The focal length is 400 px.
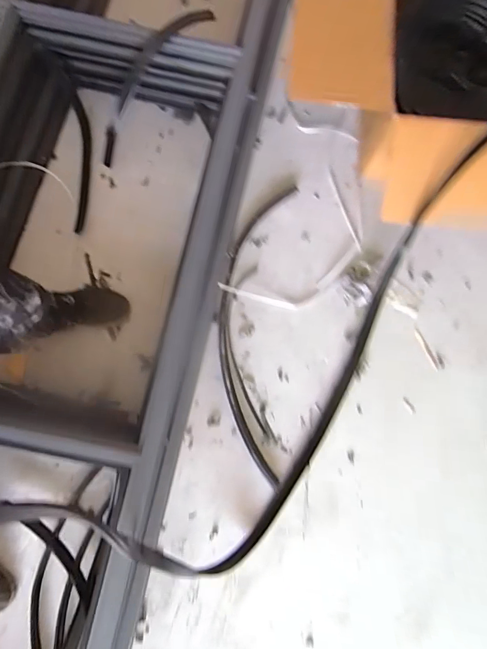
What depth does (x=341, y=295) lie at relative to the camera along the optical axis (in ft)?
3.530

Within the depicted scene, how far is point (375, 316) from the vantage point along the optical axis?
1073 millimetres

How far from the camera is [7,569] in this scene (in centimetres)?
93.3

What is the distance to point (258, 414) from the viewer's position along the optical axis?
1013 millimetres

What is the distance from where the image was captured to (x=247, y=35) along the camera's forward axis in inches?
53.45

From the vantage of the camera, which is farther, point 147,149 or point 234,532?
point 147,149

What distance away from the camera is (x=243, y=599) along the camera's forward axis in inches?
37.20

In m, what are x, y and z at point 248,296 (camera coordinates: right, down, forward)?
(0.014, -0.075, 1.060)

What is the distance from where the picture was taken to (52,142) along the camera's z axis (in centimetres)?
114.1

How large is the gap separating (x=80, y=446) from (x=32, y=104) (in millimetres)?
964

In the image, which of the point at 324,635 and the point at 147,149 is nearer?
the point at 324,635

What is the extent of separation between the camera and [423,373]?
1.041 metres

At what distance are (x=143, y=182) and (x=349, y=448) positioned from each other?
0.908 m

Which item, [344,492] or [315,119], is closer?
[344,492]

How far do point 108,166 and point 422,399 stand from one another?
107.4cm

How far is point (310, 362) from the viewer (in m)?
1.041

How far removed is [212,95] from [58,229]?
1.819 feet

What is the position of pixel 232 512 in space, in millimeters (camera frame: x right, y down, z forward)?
(-27, 455, 960)

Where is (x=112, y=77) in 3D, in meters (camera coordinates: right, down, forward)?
(-0.364, -0.688, 1.106)

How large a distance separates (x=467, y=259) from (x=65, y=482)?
120.0 cm

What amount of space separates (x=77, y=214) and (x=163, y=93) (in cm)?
42.5
